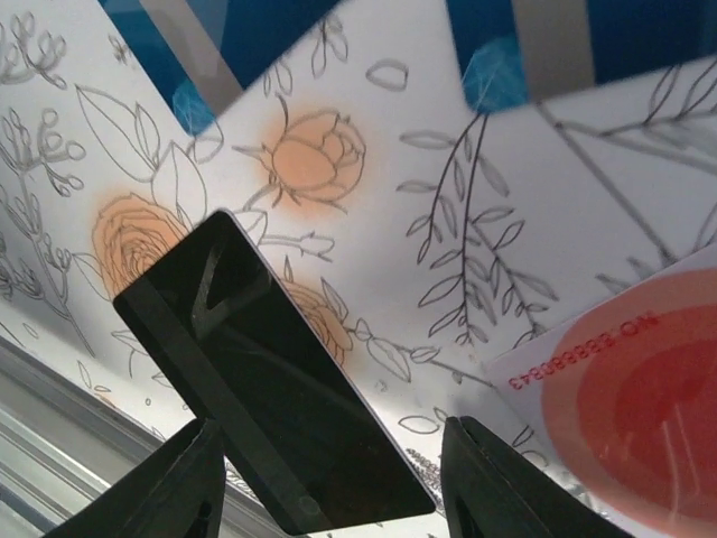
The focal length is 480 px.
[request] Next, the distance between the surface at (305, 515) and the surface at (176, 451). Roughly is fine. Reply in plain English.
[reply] Straight-line distance, the surface at (305, 515) to the surface at (176, 451): 3 inches.
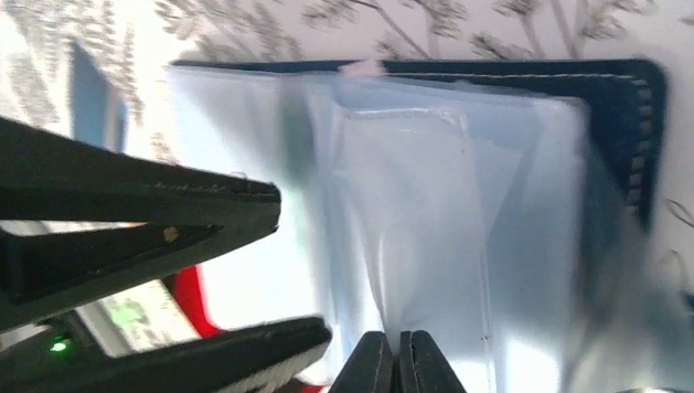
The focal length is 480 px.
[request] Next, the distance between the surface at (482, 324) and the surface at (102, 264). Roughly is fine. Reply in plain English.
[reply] Straight-line distance, the surface at (482, 324) to the surface at (102, 264): 4 inches.
